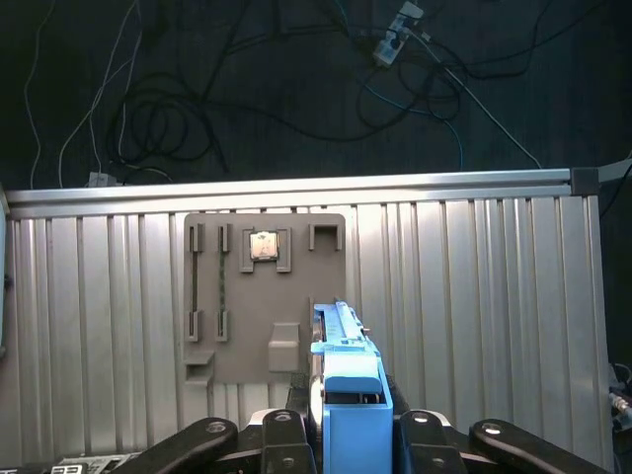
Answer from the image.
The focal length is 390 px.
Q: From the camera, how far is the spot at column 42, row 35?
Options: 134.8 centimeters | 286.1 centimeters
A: 134.8 centimeters
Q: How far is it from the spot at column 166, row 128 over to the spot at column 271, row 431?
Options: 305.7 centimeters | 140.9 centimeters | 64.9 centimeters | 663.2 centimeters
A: 140.9 centimeters
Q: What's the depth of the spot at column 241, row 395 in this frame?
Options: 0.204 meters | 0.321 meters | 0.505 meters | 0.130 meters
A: 0.505 meters
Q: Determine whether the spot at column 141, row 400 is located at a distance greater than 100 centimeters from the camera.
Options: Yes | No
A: No
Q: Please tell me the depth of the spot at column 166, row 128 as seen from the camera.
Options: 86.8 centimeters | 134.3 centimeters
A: 134.3 centimeters
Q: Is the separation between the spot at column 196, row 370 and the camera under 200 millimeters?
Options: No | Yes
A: No
